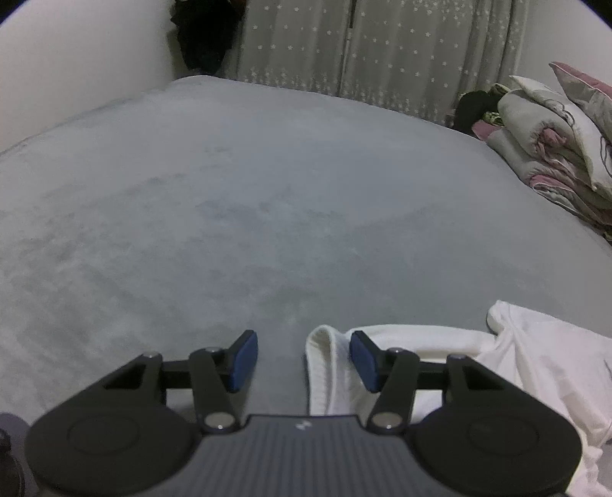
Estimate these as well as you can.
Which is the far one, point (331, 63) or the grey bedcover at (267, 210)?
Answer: Point (331, 63).
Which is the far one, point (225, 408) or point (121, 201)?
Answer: Point (121, 201).
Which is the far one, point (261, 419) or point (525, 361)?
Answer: Point (525, 361).
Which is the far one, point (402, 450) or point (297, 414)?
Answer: Point (297, 414).
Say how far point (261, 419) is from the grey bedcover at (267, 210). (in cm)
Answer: 23.0cm.
